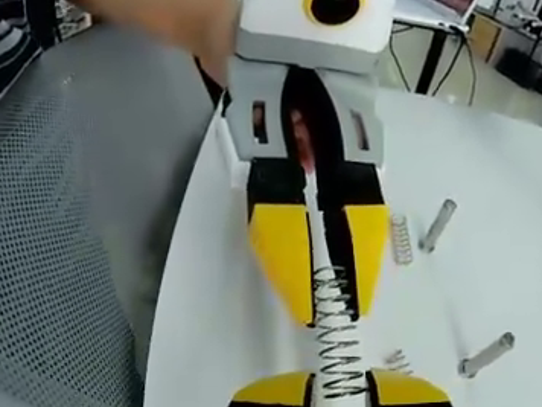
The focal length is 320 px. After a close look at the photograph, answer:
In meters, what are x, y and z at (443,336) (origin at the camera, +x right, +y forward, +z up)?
(0.131, 0.208, -0.102)

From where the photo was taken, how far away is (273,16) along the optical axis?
0.437ft

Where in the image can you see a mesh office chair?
(28, 270)

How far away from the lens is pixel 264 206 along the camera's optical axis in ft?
0.42

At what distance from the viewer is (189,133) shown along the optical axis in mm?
384

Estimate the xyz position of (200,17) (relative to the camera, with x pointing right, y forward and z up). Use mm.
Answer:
(-56, 202, 133)

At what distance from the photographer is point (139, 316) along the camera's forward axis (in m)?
0.24

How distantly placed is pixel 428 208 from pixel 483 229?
69 mm

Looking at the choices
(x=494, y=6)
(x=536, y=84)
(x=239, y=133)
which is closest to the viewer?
(x=239, y=133)

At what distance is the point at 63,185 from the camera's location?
0.21 metres

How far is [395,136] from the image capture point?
41.9 cm

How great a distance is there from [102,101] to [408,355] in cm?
33.2

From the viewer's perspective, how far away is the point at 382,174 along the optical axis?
0.35 m

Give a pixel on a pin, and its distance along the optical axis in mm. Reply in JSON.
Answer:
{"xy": [439, 226], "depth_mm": 249}

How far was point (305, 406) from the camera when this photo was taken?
0.08 metres

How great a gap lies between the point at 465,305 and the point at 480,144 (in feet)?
1.07

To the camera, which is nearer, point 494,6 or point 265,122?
point 265,122

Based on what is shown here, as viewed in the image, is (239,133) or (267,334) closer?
(239,133)

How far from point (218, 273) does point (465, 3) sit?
1.991ft
